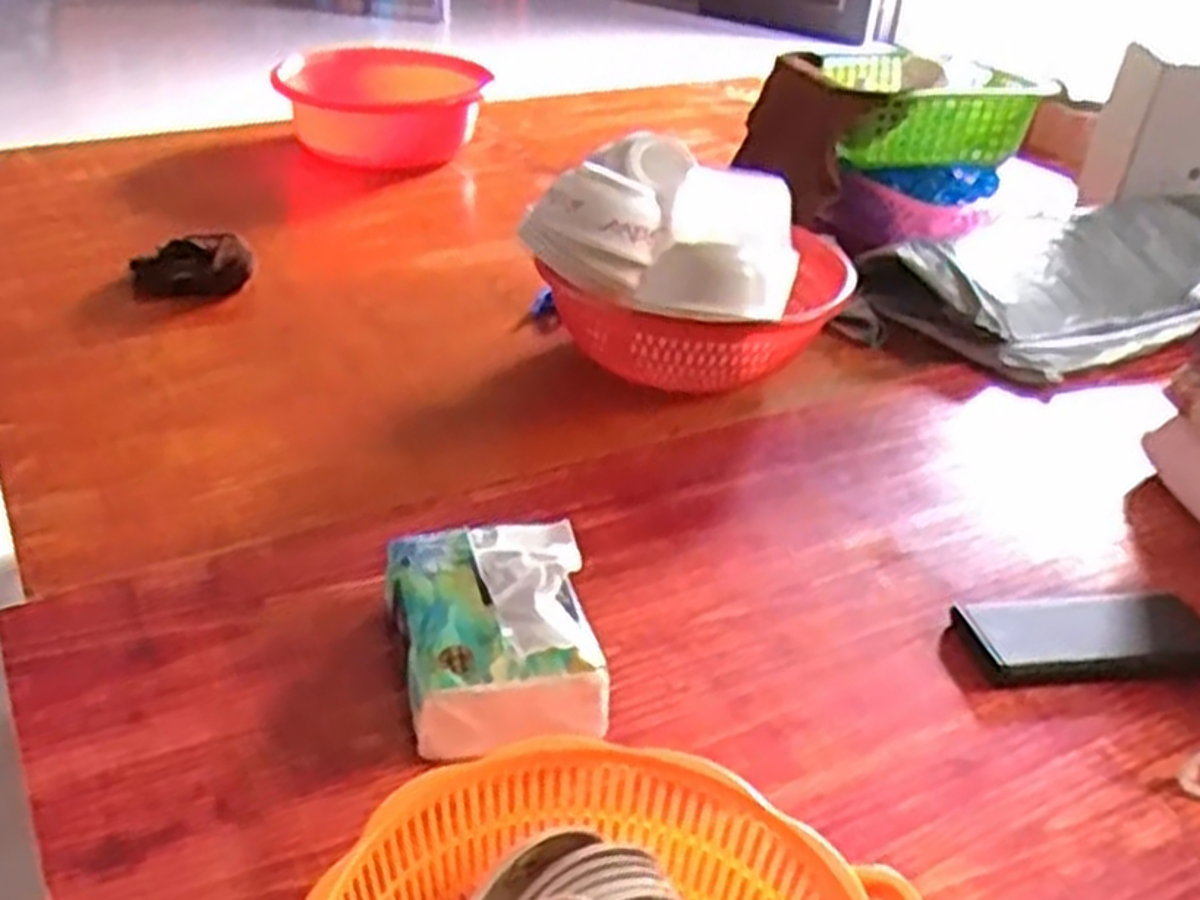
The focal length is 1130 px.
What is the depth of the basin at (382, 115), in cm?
150.5
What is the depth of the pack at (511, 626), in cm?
63.5
